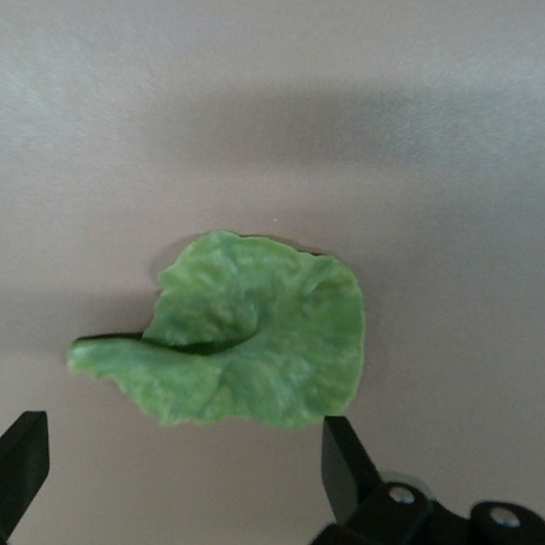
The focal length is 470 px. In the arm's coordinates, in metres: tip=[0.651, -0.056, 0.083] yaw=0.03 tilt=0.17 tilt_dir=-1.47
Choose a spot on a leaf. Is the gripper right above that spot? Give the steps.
Leaf: pixel (253, 335)
Spot straight below the gripper: (192, 348)
Error right in the image ≈ 0.030 m
Error up in the image ≈ 0.005 m
Image right, in the arm's axes = (cos(yaw), sin(yaw)) = (cos(0.03), sin(0.03)) = (1.000, 0.030)
Image up, in the arm's axes = (-sin(yaw), cos(yaw)) = (-0.030, 1.000)
Move = error right · image right + error up · image up = 0.030 · (1.000, 0.030) + 0.005 · (-0.030, 1.000) = (0.030, 0.006) m
Target = tip + move = (0.651, -0.056) + (0.030, 0.006) = (0.681, -0.050) m
Distance to move = √(0.030² + 0.006²) = 0.031 m
Lined up (within 0.02 m)? 0.031 ≥ 0.02, so no
